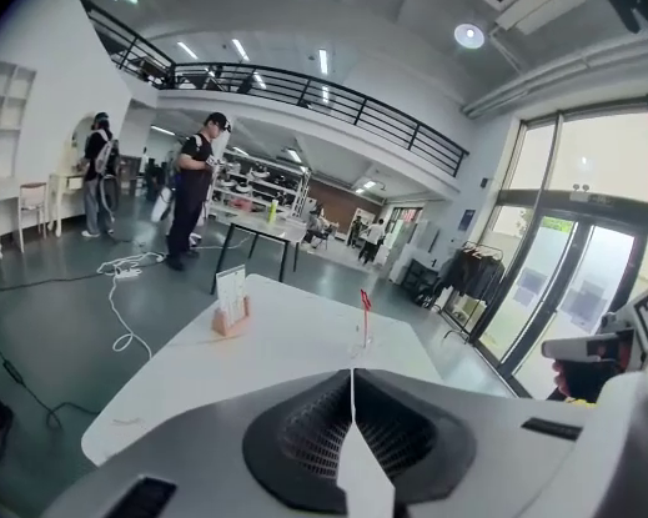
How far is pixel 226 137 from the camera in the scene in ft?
12.102

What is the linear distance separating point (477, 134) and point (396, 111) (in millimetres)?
2101

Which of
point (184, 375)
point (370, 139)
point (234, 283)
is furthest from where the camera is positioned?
point (370, 139)

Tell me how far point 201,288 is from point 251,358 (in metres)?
1.717

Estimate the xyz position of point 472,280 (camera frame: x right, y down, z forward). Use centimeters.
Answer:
(220.1, 27.8, 229.7)

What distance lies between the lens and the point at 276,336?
1.497ft

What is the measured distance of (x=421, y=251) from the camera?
3962mm

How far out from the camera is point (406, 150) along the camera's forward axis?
3491 millimetres

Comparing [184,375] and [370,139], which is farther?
[370,139]

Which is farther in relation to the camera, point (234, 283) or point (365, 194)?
point (365, 194)

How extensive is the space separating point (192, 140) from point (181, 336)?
2.055 meters

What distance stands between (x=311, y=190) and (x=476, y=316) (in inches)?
212.11

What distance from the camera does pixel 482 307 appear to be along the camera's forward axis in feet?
8.044

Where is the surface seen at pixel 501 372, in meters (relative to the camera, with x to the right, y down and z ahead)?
(2.412, 1.534, 1.645)

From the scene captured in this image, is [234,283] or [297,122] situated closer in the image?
[234,283]

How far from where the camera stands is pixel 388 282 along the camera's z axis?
424.4cm

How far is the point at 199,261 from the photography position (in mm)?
2208

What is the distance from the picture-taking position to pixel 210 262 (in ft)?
7.491

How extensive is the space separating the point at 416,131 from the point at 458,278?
3383 millimetres

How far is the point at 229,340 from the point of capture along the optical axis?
388 millimetres

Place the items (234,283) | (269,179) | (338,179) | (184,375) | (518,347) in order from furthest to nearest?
(338,179)
(269,179)
(518,347)
(234,283)
(184,375)

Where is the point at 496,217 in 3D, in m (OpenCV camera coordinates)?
(3.200, -0.872, 2.709)

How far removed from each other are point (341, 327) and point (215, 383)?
1.308ft
